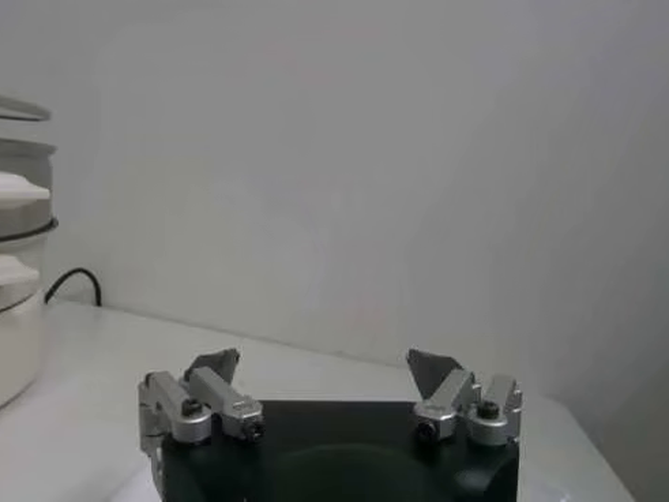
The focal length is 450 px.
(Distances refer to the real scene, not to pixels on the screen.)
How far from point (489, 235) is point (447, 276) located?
0.066 metres

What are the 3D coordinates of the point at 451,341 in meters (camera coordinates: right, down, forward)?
(0.140, 0.109, 0.554)

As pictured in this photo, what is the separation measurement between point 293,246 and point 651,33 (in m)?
0.435

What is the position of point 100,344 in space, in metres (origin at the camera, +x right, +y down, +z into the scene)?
(-0.273, 0.109, 0.505)

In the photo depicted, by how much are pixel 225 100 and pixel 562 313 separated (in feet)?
1.545

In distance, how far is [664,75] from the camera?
0.478 metres

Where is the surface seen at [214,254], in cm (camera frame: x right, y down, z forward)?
(-15.9, 0.5, 58.6)

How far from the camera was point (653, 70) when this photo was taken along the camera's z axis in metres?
0.479

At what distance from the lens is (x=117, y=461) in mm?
325

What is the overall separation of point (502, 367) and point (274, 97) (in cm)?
42.2

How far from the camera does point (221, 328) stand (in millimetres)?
598

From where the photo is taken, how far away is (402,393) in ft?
1.651

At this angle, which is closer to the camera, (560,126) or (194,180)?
(560,126)

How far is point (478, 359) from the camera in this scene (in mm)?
552

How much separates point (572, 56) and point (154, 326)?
575 mm

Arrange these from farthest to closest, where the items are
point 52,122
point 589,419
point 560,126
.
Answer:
point 52,122
point 589,419
point 560,126

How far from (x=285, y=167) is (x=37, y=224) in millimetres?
282

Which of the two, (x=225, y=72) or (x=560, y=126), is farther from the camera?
(x=225, y=72)

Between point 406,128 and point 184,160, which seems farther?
point 184,160

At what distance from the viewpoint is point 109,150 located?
1.937 feet

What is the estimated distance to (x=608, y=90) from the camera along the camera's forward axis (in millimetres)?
487

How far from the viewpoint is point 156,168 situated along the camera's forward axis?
582 mm

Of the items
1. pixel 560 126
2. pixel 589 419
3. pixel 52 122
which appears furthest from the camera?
pixel 52 122
